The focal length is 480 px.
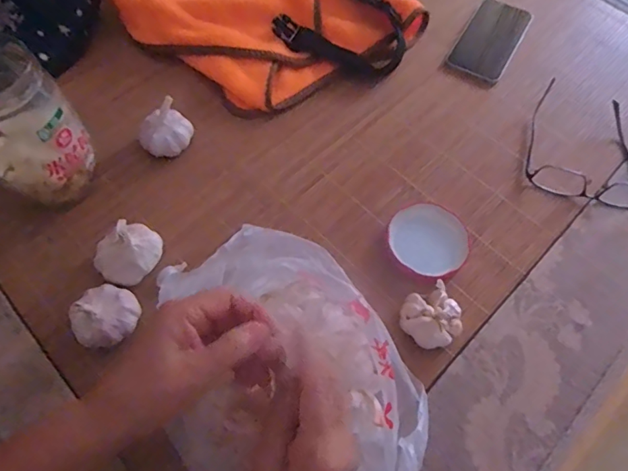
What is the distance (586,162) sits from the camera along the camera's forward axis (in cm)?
55.0

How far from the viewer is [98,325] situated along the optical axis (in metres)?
0.410

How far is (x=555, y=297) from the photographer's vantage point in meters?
0.471

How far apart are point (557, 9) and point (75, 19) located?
66.2 cm

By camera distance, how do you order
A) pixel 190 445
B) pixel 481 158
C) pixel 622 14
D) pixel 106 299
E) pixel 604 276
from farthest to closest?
pixel 622 14 > pixel 481 158 > pixel 604 276 > pixel 106 299 > pixel 190 445

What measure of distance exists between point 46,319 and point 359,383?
0.980 feet

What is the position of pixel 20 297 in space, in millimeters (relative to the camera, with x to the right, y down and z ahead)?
(-281, 59, 453)

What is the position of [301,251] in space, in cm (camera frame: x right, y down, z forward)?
(-1.0, 1.3, 39.5)

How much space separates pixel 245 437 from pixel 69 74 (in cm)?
49.6

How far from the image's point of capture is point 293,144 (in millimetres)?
545

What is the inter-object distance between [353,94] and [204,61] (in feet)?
0.611

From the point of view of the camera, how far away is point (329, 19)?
61.5 cm

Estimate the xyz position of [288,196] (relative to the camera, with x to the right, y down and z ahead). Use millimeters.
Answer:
(-28, -42, 513)

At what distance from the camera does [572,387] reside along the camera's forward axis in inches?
16.87

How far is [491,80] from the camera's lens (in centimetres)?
60.7

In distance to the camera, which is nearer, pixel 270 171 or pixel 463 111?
pixel 270 171

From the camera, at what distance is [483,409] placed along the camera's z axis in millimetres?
419

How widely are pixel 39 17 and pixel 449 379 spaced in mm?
644

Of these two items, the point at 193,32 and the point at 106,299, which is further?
the point at 193,32

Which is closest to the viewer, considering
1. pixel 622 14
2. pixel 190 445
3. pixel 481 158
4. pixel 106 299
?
pixel 190 445

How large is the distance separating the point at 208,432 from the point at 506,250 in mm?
338

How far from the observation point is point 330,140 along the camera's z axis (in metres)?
0.553

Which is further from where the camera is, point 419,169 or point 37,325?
point 419,169
